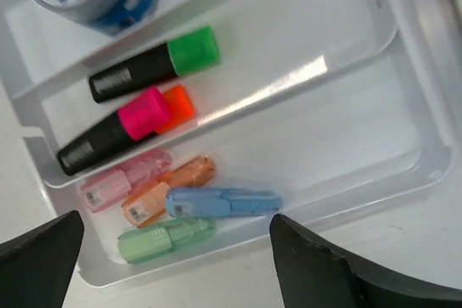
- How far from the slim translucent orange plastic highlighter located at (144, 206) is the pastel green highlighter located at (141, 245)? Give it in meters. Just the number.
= 0.03
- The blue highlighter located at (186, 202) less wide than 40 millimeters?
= yep
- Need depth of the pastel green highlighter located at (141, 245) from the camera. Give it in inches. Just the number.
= 11
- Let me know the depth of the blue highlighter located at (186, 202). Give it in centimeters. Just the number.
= 25
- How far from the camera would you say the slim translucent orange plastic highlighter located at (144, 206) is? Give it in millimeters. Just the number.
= 273
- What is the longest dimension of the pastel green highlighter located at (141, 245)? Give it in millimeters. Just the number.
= 85
